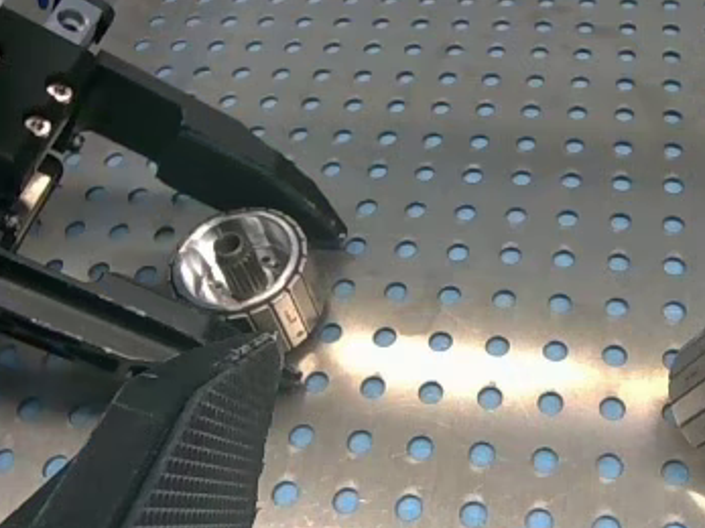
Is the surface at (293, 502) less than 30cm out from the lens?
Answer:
yes
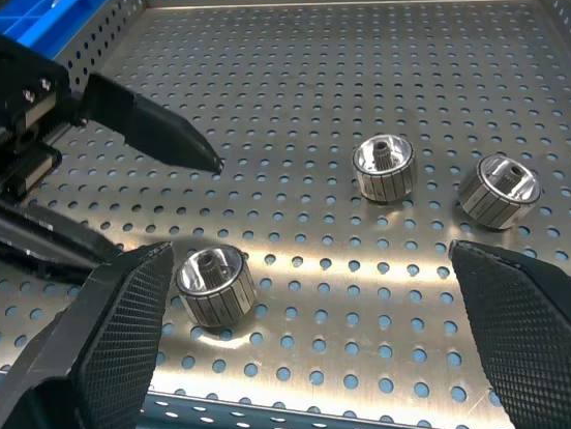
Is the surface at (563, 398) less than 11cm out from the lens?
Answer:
yes
